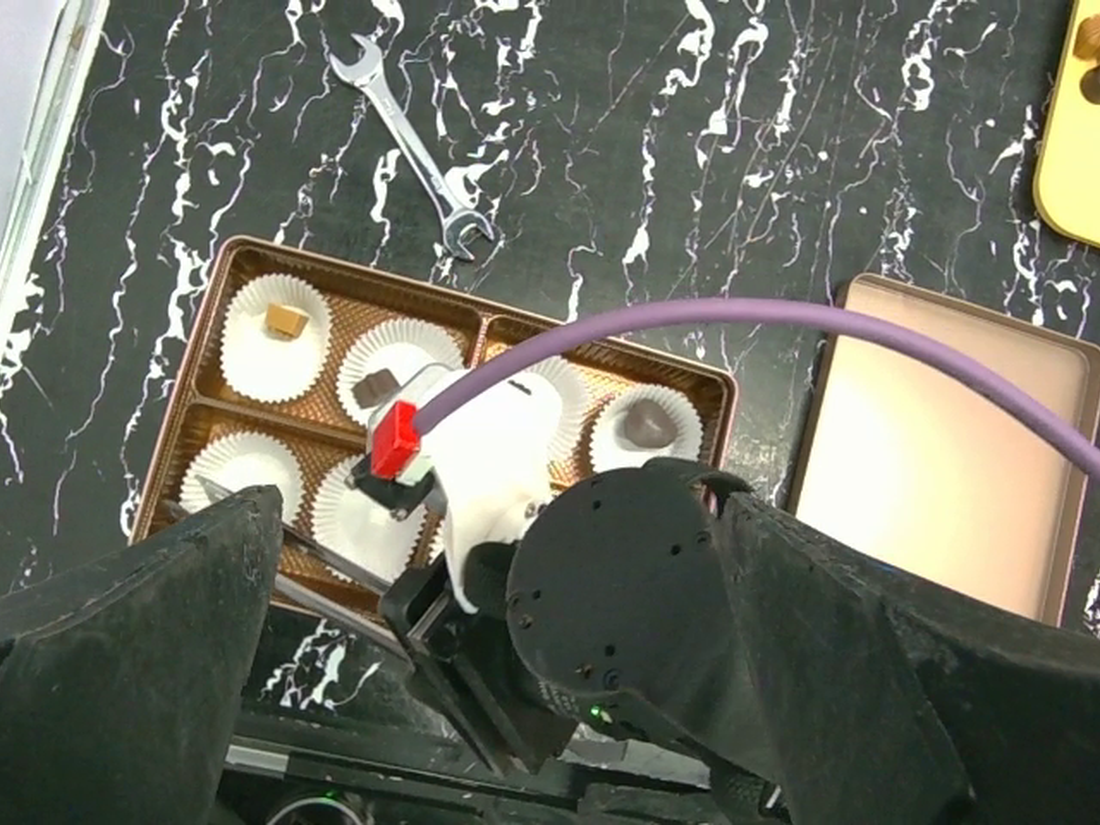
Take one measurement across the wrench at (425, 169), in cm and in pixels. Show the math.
True size ≈ 13.9 cm
Endpoints: (358, 62), (467, 235)
Size in pixels = √((467 − 358)² + (235 − 62)²) = 204 px
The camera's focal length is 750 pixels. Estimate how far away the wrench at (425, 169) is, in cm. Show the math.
Depth = focal length × true size / size in pixels = 750 × 13.9 / 204 = 51.1 cm
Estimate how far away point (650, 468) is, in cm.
18.0
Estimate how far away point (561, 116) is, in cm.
51.4
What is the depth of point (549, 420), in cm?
47.0
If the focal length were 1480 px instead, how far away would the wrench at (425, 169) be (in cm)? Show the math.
Depth = focal length × true size / size in pixels = 1480 × 13.9 / 204 = 100.8 cm
